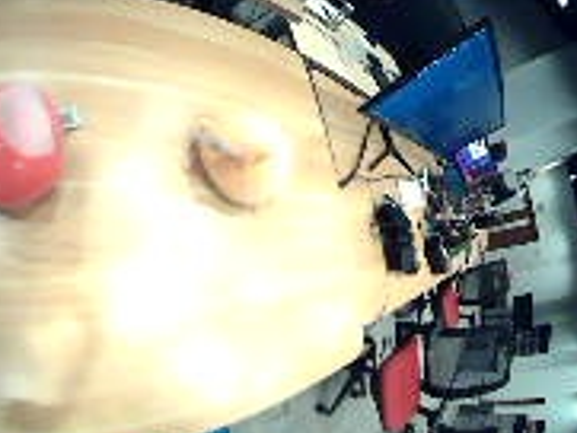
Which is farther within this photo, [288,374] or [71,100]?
[288,374]

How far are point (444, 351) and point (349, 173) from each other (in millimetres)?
1442

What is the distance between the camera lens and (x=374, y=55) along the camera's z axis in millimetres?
1216

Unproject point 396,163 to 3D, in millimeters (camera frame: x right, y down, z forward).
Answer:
(445, -209, 928)

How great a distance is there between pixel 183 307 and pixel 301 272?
198mm

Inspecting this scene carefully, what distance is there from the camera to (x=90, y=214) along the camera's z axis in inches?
8.22

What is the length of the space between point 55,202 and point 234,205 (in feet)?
0.760

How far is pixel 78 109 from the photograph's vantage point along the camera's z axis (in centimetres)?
21.3

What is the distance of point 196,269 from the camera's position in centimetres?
27.8

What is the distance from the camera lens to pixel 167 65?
0.315 meters

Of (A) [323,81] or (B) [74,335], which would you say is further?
(A) [323,81]

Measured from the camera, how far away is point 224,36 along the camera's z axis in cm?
41.8

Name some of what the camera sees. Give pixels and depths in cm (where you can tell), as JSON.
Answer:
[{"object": "small tan toy", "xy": [234, 160], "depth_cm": 25.5}, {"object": "blue monitor", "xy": [441, 93], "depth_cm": 54.4}, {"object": "wooden table", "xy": [135, 294], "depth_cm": 22.3}, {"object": "red plush toy", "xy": [14, 148]}]

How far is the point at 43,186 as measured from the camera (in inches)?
5.71

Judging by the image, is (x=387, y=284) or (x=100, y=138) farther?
(x=387, y=284)

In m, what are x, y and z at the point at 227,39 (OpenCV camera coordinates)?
(-0.118, -0.379, 0.421)

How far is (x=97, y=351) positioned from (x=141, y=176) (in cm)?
21.2

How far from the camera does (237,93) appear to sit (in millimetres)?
398
